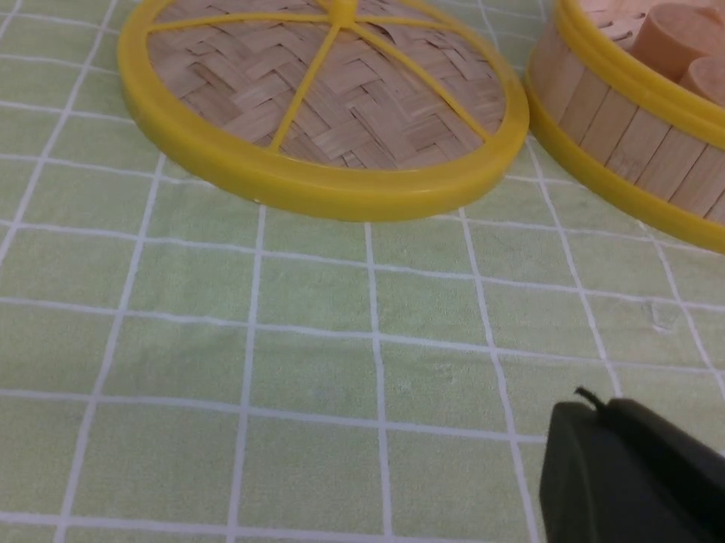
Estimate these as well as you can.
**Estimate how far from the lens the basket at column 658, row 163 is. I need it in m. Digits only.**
0.338

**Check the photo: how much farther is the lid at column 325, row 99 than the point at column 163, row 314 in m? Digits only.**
0.075

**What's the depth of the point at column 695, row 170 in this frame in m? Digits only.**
0.332

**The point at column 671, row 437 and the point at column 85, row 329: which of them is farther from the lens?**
point at column 85, row 329

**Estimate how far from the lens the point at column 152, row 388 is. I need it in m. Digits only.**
0.227

